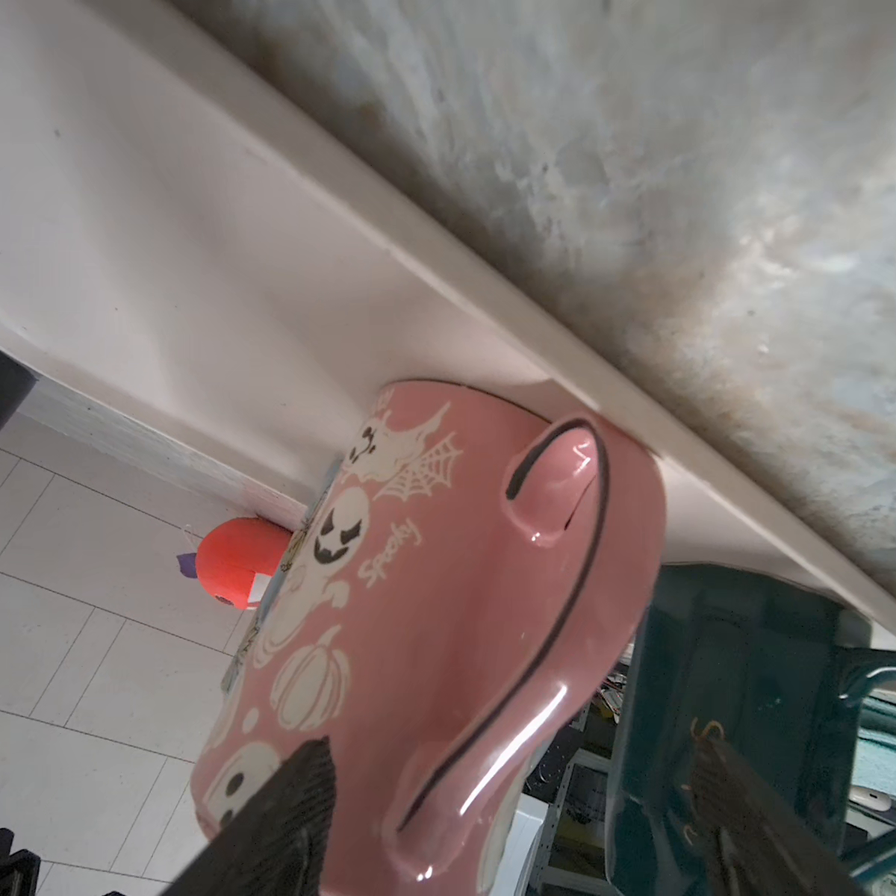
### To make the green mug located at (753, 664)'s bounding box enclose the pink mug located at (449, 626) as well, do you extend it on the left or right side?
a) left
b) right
a

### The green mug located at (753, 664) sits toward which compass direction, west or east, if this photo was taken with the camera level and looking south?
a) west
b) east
a

